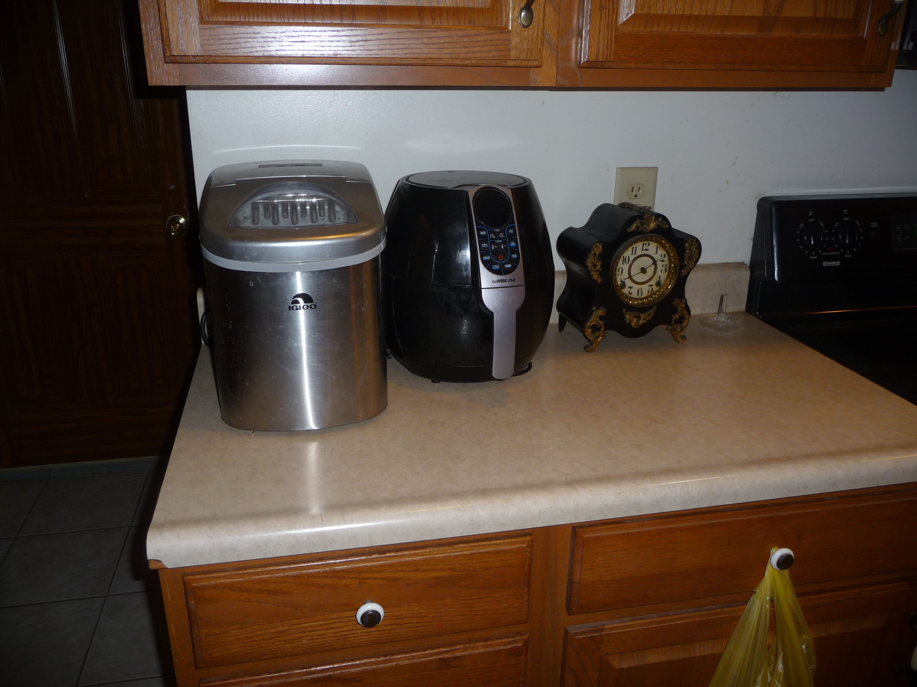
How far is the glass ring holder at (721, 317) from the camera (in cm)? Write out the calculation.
Edges: (721, 295), (738, 327)
Actual span ≈ 7.4 cm
Span in the image = √((738 - 721)² + (327 - 295)²) = 36 px
Focal length ≈ 740 px
Depth = focal length × actual span / span in the image = 740 × 7.4 / 36 = 152.1 cm
